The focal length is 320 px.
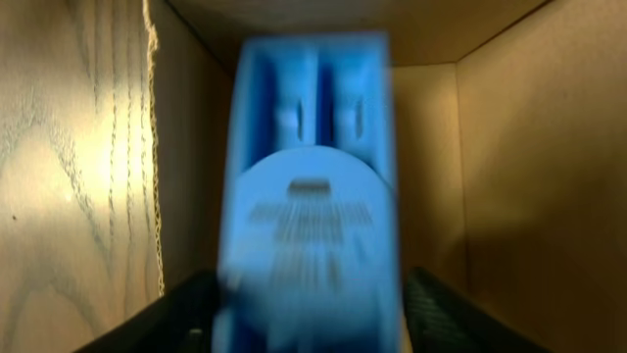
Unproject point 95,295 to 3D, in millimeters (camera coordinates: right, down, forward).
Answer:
(-130, 72, 189)

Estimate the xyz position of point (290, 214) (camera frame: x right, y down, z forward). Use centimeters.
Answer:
(-0.6, 1.1, 9.2)

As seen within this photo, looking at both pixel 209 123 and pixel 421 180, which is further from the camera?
pixel 421 180

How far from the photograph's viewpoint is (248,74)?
0.358ft

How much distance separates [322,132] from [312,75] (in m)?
0.021

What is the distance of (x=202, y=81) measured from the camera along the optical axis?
12.2 cm

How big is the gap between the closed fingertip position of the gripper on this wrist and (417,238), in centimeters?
11.4

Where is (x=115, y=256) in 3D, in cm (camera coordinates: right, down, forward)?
(-11.7, 4.8, 18.9)

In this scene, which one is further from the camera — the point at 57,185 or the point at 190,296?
the point at 57,185

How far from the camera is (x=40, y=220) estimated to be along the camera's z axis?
0.614ft

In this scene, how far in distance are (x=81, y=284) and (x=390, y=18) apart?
22.0 cm

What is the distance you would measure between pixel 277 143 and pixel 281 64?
29mm

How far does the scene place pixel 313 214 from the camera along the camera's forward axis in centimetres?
9.2

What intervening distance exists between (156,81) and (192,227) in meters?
0.048

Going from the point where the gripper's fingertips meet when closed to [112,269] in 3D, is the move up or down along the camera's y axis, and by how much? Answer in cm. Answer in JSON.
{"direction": "down", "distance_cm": 2.1}

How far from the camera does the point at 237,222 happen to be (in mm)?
93

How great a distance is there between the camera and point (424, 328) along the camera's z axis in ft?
0.263

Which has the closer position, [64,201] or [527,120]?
[527,120]

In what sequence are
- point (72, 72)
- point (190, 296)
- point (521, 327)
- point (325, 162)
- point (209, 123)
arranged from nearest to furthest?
1. point (190, 296)
2. point (325, 162)
3. point (209, 123)
4. point (521, 327)
5. point (72, 72)

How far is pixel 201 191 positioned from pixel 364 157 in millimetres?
60

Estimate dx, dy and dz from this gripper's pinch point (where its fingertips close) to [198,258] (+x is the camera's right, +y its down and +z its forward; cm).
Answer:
(-3.9, -0.6, 1.7)

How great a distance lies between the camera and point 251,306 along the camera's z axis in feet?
0.282

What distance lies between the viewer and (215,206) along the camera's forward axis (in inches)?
5.03

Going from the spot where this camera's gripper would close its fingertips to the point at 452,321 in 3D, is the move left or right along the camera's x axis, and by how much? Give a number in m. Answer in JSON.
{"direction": "right", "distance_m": 0.029}

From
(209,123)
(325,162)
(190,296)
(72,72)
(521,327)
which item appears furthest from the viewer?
(72,72)

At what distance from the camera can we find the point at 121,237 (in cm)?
18.8

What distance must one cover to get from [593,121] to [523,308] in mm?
90
